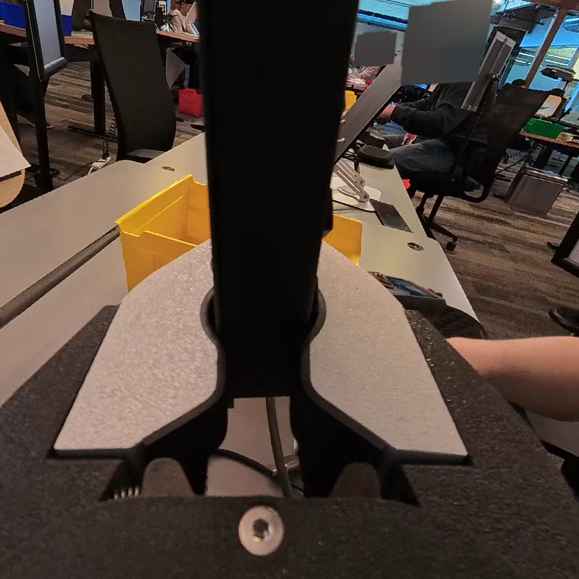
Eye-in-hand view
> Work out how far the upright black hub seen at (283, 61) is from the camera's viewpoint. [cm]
The depth is 5.0 centimeters.
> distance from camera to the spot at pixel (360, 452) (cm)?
Its depth is about 6.8 centimeters.
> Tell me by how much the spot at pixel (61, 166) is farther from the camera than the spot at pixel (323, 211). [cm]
The gap is 237.4 centimeters.
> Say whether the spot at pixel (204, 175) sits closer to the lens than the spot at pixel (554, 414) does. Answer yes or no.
No.
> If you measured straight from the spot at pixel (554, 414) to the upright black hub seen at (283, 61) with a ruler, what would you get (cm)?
My estimate is 54.9 centimeters.
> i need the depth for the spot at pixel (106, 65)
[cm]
Roughly 114.5 centimeters from the viewpoint.
